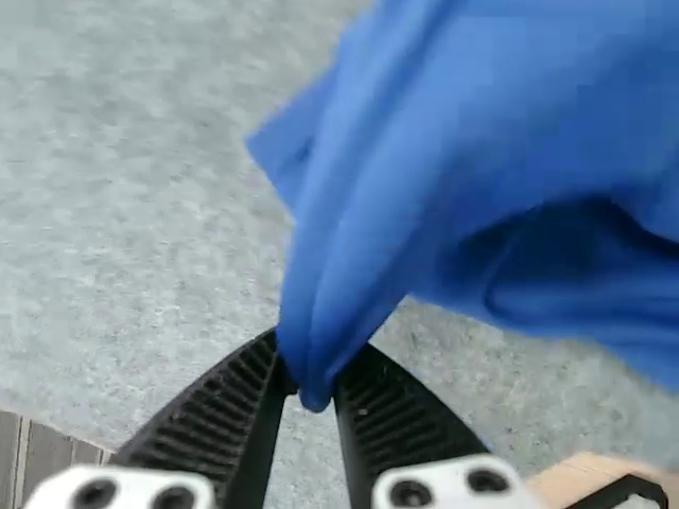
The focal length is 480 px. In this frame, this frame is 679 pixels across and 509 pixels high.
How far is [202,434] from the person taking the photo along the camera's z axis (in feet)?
0.292

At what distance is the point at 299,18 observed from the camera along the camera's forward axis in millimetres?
187

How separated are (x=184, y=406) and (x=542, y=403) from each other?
0.516 feet

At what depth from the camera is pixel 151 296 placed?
228 millimetres

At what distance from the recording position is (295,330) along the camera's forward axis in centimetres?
11.9

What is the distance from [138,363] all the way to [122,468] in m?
0.171

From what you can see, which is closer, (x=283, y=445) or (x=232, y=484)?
(x=232, y=484)

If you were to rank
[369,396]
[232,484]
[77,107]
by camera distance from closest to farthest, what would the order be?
[232,484]
[369,396]
[77,107]

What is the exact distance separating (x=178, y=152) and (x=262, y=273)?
0.063 meters

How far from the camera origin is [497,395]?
201mm

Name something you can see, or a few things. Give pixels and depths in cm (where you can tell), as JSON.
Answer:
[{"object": "blue shirt", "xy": [510, 159]}, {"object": "grey desk", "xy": [127, 192], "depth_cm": 21.9}]

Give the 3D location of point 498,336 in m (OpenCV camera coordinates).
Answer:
(0.069, 0.034, 0.195)

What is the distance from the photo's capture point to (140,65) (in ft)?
0.672

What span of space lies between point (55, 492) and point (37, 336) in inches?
8.14

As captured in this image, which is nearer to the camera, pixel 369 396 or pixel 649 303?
pixel 369 396

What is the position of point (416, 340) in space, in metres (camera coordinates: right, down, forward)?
(0.037, 0.038, 0.204)

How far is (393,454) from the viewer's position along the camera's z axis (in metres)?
0.086

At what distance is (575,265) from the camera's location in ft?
0.526
